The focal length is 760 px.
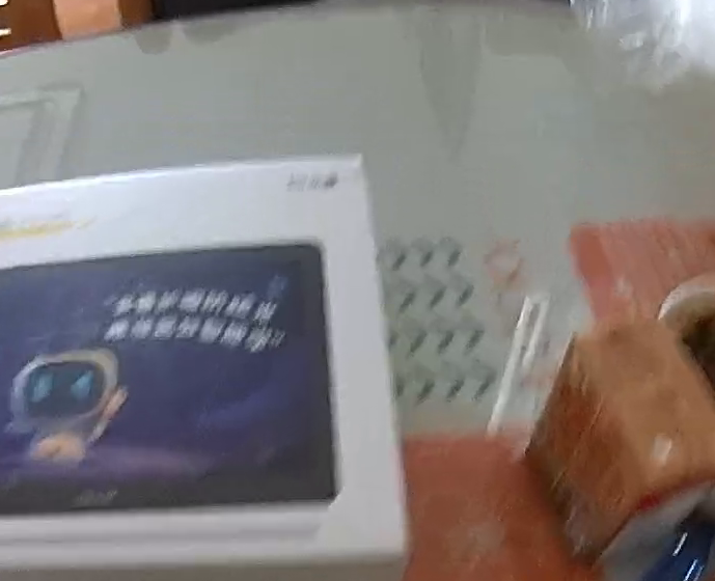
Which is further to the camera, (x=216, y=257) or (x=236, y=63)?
(x=236, y=63)

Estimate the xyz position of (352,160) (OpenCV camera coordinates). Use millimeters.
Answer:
(-2, -55, 328)

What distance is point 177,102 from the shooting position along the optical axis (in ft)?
1.531

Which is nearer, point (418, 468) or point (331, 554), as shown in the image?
point (331, 554)

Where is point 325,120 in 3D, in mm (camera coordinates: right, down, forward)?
(-17, -101, 453)

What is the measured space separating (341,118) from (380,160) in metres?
0.042

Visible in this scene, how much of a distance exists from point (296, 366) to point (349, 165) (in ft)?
0.334

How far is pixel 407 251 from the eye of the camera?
391mm

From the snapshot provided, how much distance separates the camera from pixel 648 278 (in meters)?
0.386

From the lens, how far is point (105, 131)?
451mm

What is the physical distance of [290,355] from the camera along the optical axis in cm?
26.7

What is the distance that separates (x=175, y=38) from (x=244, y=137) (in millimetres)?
124

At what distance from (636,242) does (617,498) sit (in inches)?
7.45

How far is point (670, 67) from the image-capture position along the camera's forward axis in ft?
1.351

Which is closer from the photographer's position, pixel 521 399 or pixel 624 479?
pixel 624 479

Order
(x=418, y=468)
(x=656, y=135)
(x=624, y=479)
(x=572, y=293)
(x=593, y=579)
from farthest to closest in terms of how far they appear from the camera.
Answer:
(x=656, y=135)
(x=572, y=293)
(x=418, y=468)
(x=593, y=579)
(x=624, y=479)

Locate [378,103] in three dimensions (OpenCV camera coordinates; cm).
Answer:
(1.4, -11.4, 46.4)

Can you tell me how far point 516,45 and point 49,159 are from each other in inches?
12.20

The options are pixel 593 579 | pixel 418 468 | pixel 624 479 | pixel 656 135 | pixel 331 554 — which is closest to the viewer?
pixel 331 554

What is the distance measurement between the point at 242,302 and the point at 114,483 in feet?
0.266

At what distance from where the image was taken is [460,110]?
1.518ft

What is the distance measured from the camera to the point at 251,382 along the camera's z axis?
0.260 m

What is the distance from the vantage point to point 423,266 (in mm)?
385
